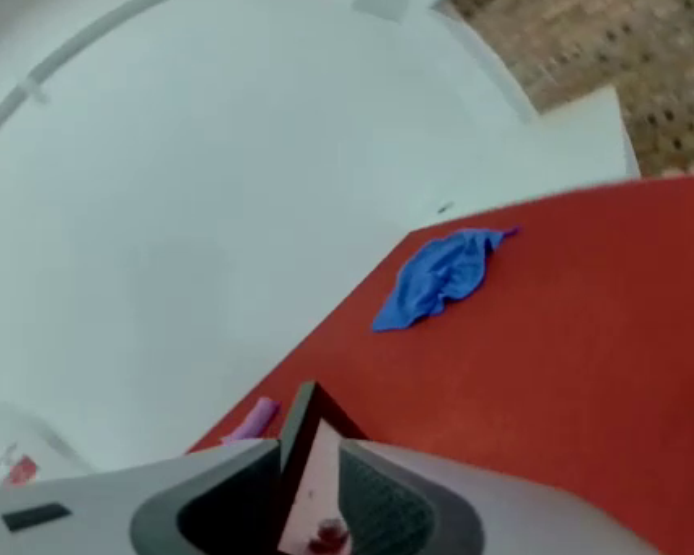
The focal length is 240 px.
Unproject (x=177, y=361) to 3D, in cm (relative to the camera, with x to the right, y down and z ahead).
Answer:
(-46.0, 21.9, 54.1)

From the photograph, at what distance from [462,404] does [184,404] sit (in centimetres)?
69.5

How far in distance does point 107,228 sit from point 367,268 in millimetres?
773

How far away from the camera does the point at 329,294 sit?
2.365 ft

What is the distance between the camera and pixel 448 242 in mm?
545

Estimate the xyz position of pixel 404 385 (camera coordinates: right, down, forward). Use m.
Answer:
(0.079, 0.138, 0.303)

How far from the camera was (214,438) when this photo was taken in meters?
0.481

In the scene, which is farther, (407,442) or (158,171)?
(158,171)

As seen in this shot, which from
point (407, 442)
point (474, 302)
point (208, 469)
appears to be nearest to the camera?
point (208, 469)

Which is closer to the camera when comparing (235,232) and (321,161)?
(235,232)

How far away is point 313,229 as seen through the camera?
0.715 meters

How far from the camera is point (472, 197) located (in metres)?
0.702

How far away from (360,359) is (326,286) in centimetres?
33.4

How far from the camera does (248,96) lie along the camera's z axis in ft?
2.190

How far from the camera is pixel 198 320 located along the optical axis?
1.883ft

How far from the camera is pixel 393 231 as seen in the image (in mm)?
814

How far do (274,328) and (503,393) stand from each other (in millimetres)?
570

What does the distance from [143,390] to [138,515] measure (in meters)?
0.747

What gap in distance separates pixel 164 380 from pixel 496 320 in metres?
0.764

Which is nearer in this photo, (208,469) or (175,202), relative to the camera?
(208,469)

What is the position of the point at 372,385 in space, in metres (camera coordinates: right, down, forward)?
(0.041, 0.157, 0.341)

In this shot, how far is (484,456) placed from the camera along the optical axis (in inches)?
6.64

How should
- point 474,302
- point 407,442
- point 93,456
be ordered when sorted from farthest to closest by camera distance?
point 93,456, point 474,302, point 407,442
